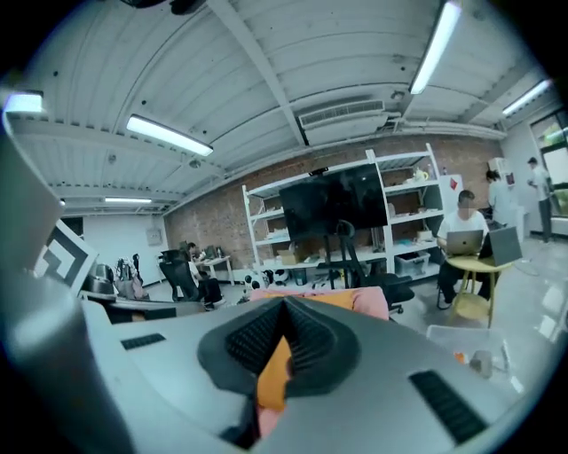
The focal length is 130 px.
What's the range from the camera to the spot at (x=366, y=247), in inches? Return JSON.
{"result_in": 78.5}
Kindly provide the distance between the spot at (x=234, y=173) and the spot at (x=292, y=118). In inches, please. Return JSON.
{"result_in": 69.4}
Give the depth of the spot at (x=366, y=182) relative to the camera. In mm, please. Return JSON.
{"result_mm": 1292}
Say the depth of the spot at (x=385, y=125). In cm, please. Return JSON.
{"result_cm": 166.3}
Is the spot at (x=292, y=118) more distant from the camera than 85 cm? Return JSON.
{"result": true}
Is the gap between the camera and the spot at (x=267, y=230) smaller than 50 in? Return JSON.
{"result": false}
